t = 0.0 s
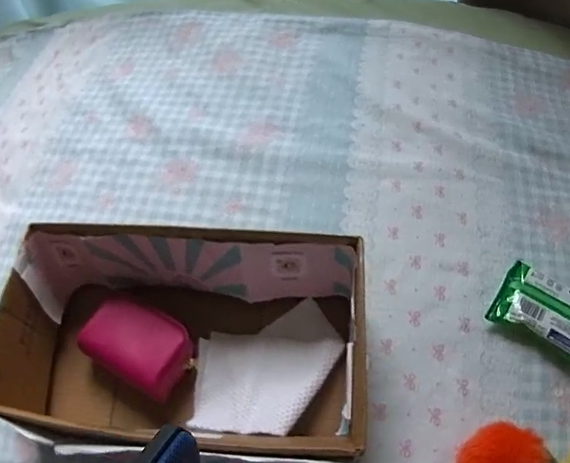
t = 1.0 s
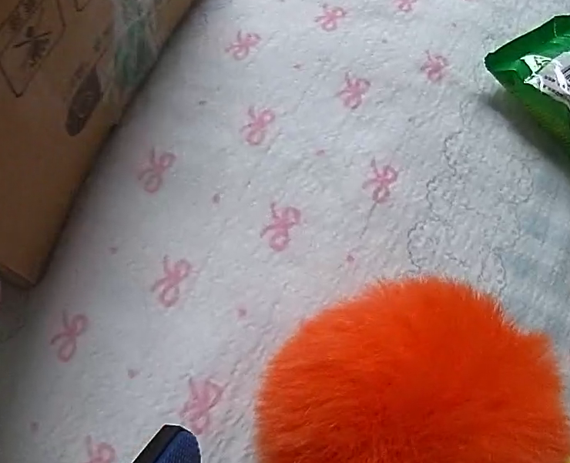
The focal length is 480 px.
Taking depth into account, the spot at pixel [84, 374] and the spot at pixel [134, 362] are 0.017 m apart.
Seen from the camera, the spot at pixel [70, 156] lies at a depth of 0.135 m.
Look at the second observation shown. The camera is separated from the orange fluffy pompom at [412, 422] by 0.076 m.
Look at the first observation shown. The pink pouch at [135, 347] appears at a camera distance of 0.386 m.
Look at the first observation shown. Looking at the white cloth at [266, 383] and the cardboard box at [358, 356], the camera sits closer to the cardboard box.
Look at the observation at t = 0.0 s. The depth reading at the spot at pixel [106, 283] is 0.453 m.
